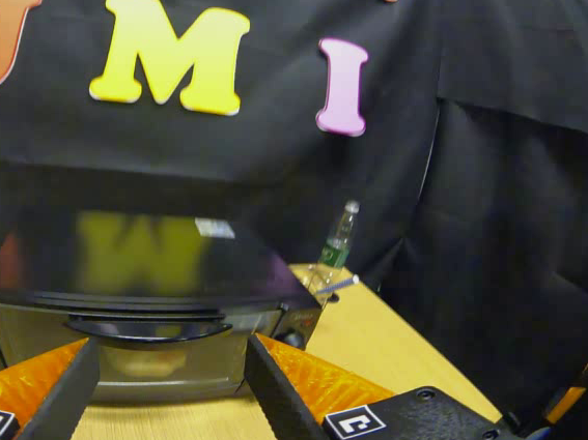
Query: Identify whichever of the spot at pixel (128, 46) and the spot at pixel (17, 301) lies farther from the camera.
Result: the spot at pixel (128, 46)
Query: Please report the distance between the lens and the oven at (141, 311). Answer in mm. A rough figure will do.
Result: approximately 223 mm
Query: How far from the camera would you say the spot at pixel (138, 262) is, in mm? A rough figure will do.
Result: approximately 282 mm
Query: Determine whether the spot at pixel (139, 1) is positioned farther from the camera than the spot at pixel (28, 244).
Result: yes
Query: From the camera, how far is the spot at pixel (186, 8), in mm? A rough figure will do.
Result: approximately 547 mm
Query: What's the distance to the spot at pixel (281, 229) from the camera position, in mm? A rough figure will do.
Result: approximately 875 mm
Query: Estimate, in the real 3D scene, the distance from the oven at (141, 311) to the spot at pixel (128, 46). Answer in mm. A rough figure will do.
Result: approximately 592 mm
